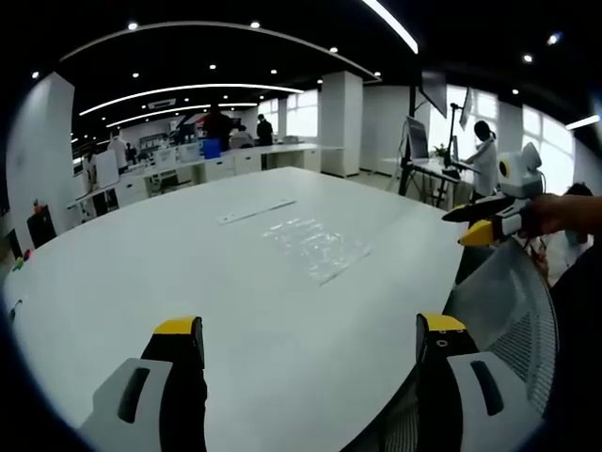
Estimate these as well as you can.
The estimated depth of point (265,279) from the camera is 0.36 metres.
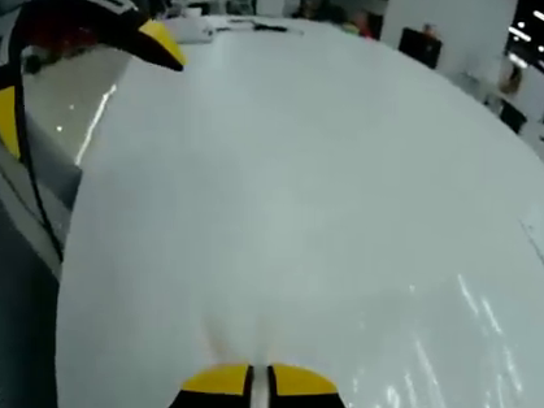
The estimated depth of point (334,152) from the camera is 0.33 metres.
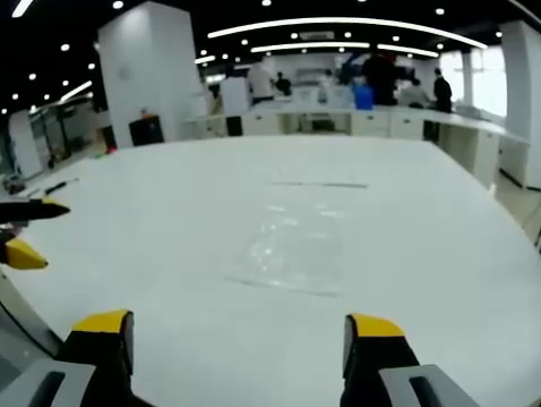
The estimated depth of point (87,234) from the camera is 0.46 metres.
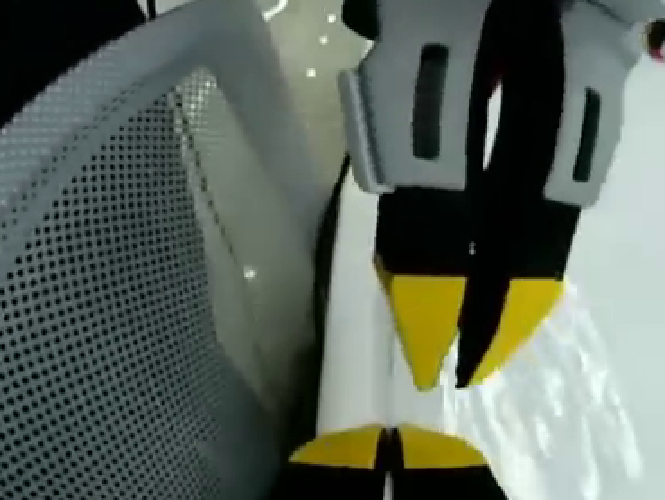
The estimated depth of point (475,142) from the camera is 0.09 metres.
